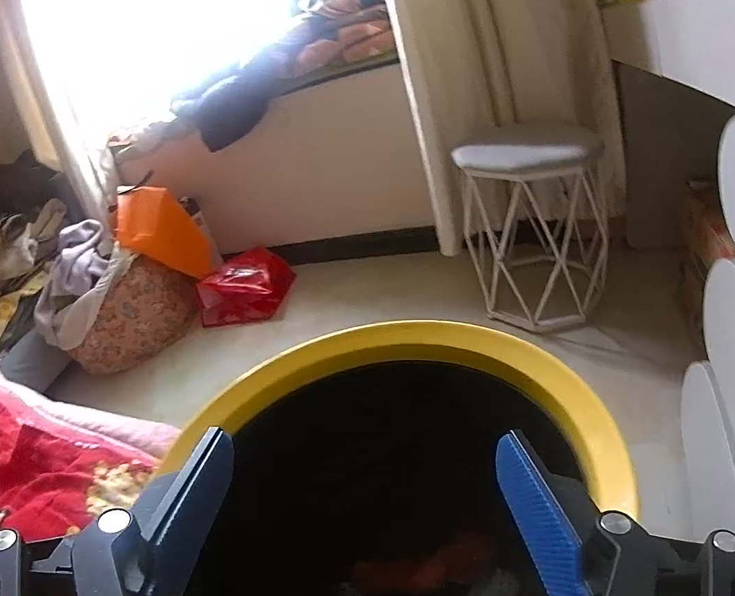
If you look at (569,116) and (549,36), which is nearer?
(549,36)

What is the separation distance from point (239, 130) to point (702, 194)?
53.02 inches

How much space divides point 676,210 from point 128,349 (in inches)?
71.83

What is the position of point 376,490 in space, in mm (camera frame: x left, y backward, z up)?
(-7, -320, -157)

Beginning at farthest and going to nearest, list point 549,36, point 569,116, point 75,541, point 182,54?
point 182,54 → point 569,116 → point 549,36 → point 75,541

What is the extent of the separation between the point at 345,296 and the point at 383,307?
16.3cm

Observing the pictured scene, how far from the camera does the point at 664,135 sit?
863mm

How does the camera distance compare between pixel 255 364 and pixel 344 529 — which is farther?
pixel 255 364

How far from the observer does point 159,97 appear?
5.596 feet

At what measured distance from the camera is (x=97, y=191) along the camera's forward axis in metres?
1.515

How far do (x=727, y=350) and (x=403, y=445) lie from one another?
18.02 inches

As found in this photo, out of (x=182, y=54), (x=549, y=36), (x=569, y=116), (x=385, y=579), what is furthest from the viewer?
(x=182, y=54)

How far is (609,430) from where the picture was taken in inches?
6.66

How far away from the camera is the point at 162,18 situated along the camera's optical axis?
1504 millimetres

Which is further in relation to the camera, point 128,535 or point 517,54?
point 517,54

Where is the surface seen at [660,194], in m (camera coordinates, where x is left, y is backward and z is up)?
(-0.821, -0.961, 0.308)

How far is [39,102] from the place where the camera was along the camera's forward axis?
1.254 meters

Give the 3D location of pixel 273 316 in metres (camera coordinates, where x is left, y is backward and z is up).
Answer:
(0.309, -1.379, -0.061)

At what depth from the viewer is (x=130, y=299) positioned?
128.1 centimetres

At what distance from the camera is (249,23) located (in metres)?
1.428

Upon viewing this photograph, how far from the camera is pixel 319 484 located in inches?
11.90

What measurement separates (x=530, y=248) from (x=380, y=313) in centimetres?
49.8

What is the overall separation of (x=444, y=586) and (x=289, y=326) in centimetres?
105.2
